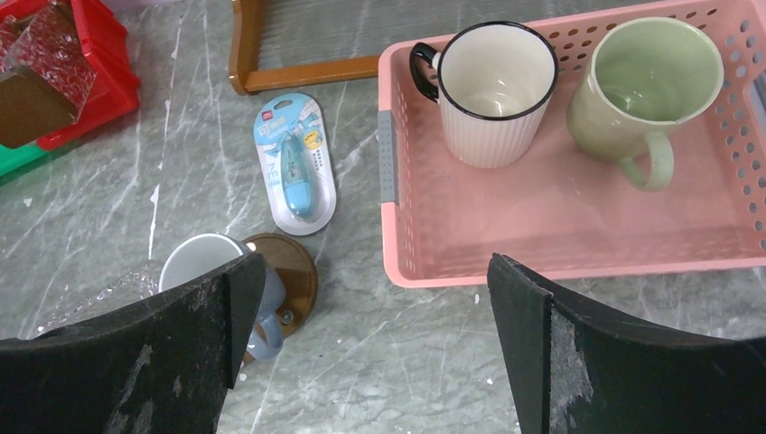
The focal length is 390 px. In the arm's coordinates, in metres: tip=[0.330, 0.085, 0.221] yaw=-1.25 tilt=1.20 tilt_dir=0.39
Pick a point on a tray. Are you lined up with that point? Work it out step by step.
Tray: pixel (551, 210)
Spot straight below the gripper: (428, 311)
Offset right in the image ≈ 0.114 m
Offset up in the image ≈ 0.086 m
Image right, in the arm's axes = (cos(yaw), sin(yaw)) = (cos(-1.25), sin(-1.25)) = (0.315, -0.949)
Image up, in the arm's axes = (-sin(yaw), cos(yaw)) = (0.949, 0.315)
Move = offset right × image right + offset up × image up = 0.114 × (0.315, -0.949) + 0.086 × (0.949, 0.315) = (0.118, -0.081) m
Target = tip + move = (0.330, 0.085) + (0.118, -0.081) = (0.448, 0.004) m
Length of the move = √(0.118² + (-0.081)²) = 0.143 m
Lined up (within 0.02 m)? 0.143 ≥ 0.02, so no
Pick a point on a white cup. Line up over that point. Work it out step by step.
White cup: pixel (496, 65)
Spot straight below the gripper: (428, 311)
Offset right in the image ≈ 0.071 m
Offset up in the image ≈ 0.202 m
Image right, in the arm's axes = (cos(yaw), sin(yaw)) = (cos(-1.25), sin(-1.25)) = (0.315, -0.949)
Image up, in the arm's axes = (-sin(yaw), cos(yaw)) = (0.949, 0.315)
Move = offset right × image right + offset up × image up = 0.071 × (0.315, -0.949) + 0.202 × (0.949, 0.315) = (0.214, -0.004) m
Target = tip + move = (0.330, 0.085) + (0.214, -0.004) = (0.544, 0.081) m
Length of the move = √(0.214² + (-0.004)²) = 0.214 m
Already lined up (within 0.02 m)? 0.214 ≥ 0.02, so no
